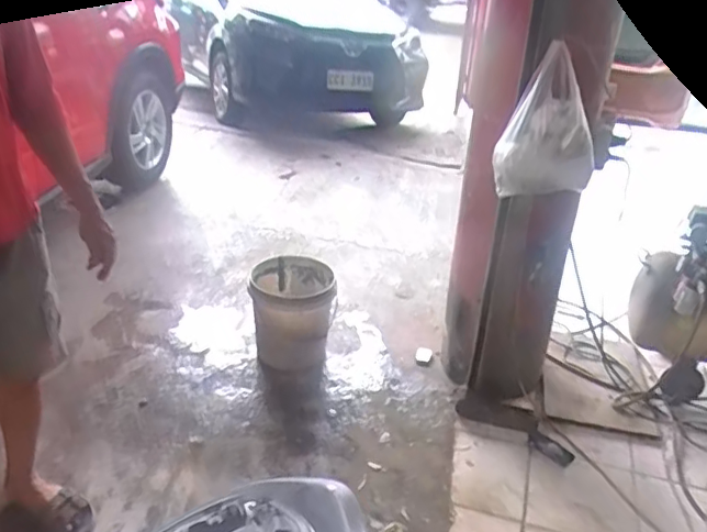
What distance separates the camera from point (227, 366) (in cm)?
240.5

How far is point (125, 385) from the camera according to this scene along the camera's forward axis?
91.54 inches

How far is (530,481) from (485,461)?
0.15 meters

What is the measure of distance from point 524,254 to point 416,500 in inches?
33.22

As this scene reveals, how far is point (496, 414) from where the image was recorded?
2115 mm

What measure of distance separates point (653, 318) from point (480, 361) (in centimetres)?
84.2

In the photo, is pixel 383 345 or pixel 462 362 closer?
pixel 462 362

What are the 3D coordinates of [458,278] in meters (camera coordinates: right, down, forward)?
(0.381, 0.046, 2.283)

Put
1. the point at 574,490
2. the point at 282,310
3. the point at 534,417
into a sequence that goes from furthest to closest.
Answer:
the point at 282,310
the point at 534,417
the point at 574,490

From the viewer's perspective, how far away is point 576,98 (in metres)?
1.70

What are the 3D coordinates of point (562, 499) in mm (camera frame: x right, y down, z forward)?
(625, 697, 1878)

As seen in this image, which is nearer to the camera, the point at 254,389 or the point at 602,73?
the point at 602,73

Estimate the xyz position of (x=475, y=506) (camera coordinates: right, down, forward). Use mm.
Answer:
(356, 698, 1828)

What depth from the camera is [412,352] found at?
253.4cm

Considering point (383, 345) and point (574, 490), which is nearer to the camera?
point (574, 490)

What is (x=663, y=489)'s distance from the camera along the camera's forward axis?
76.49 inches

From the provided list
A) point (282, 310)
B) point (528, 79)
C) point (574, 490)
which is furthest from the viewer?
point (282, 310)

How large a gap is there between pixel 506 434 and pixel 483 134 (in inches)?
38.62

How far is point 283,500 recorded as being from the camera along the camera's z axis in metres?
0.85

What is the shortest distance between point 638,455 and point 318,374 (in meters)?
1.12

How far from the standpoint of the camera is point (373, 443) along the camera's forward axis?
6.725 ft

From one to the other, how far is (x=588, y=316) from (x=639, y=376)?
29.8 cm

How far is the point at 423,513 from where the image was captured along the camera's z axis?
5.807ft
